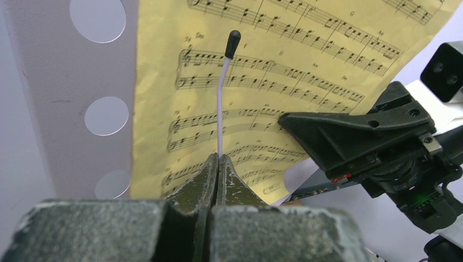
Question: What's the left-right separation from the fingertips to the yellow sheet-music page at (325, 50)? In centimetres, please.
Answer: 7.1 centimetres right

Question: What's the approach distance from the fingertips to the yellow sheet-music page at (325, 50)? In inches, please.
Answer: roughly 2.6 inches

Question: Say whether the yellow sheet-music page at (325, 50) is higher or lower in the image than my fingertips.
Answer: higher

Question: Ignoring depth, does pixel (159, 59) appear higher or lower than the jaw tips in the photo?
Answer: higher

